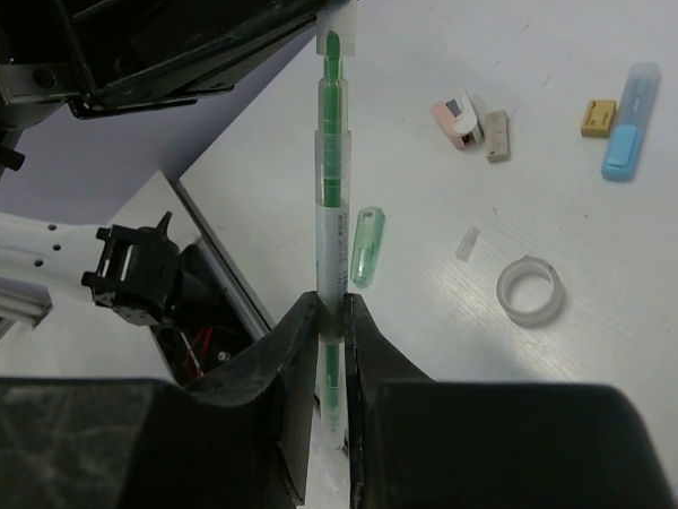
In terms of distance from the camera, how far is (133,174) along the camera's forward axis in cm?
70.7

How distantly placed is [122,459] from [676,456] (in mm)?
361

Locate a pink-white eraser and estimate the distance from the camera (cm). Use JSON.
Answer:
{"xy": [457, 118], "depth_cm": 44.7}

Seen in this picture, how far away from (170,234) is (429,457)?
65.2 centimetres

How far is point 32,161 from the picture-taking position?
619 millimetres

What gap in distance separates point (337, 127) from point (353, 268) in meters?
0.339

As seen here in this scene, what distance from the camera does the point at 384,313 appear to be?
0.426 m

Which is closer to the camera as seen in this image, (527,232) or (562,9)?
(527,232)

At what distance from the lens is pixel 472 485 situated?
0.030 metres

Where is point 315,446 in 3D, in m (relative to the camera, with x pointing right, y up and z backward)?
(-0.021, -0.173, -0.402)

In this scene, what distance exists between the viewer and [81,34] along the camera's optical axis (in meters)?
0.129

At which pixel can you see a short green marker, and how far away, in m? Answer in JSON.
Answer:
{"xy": [365, 246], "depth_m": 0.454}

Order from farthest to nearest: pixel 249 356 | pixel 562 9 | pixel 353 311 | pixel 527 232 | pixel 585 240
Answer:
pixel 562 9 > pixel 527 232 > pixel 585 240 > pixel 353 311 > pixel 249 356

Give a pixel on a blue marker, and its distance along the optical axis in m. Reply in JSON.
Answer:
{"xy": [629, 138], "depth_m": 0.362}

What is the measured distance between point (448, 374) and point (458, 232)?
0.134m

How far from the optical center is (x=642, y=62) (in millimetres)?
393

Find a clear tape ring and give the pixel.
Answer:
(529, 291)

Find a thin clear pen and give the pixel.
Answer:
(331,195)

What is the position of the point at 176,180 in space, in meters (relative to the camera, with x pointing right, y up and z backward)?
(-0.273, 0.125, -0.750)

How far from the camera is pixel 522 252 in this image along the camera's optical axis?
1.260 ft

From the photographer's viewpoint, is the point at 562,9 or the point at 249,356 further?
the point at 562,9

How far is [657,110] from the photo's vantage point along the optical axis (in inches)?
14.78

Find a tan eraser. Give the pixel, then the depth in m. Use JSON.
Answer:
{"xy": [594, 118], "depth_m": 0.388}
